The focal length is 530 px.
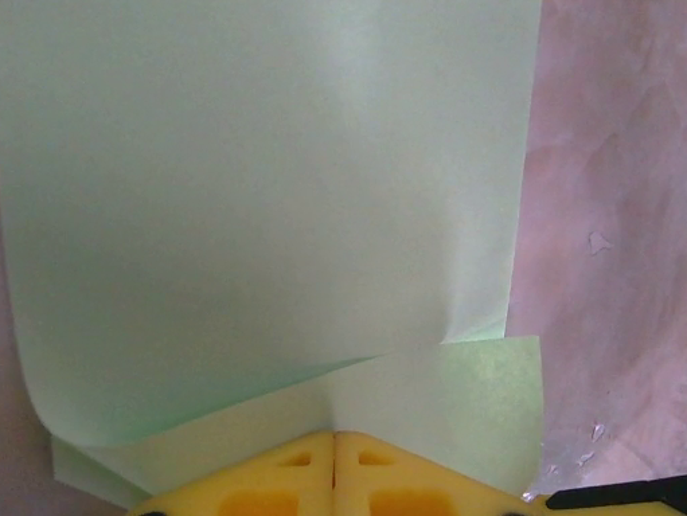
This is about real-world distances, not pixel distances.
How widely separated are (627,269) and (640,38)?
0.231 ft

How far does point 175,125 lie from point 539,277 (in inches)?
4.02

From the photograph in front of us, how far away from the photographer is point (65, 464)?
0.211ft

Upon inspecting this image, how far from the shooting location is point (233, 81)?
0.230ft

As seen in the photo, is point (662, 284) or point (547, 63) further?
point (662, 284)

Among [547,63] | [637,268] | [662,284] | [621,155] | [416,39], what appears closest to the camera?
[416,39]

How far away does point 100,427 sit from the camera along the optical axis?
0.218 ft

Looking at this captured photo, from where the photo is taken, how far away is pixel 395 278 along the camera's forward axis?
0.099 meters

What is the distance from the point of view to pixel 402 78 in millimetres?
91

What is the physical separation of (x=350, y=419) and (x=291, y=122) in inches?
2.11

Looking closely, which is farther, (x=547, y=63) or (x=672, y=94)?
(x=672, y=94)

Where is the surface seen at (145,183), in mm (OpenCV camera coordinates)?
(-25, -9, 65)

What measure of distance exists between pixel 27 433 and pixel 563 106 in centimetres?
12.6

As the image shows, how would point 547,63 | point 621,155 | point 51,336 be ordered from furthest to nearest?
point 621,155 > point 547,63 > point 51,336

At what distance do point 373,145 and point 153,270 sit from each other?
0.042 metres

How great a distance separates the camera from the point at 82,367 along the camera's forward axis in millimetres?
64

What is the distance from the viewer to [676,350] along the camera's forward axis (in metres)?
0.231

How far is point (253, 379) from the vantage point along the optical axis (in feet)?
0.267

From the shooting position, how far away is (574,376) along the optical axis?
0.163m

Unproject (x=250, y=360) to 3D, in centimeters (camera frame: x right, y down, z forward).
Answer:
(-1.4, 1.6, 8.0)

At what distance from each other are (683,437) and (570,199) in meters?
0.199

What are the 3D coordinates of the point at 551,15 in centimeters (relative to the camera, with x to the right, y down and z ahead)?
(4.6, -5.3, 11.8)

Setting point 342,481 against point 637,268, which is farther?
point 637,268
